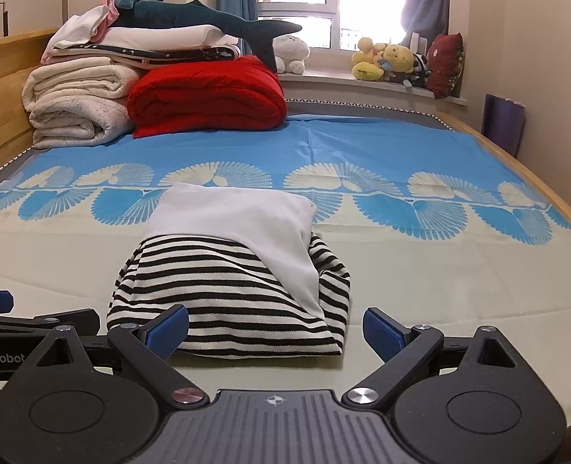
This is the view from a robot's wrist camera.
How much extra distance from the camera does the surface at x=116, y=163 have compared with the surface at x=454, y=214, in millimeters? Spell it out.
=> one hundred ninety-five millimetres
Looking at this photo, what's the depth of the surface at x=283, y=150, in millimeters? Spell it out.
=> eight hundred twelve millimetres
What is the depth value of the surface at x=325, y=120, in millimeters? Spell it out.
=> one thousand eighty-one millimetres
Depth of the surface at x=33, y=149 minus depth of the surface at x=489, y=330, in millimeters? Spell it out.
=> eight hundred fifty-five millimetres
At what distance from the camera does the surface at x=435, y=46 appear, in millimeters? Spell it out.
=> one thousand two hundred thirteen millimetres
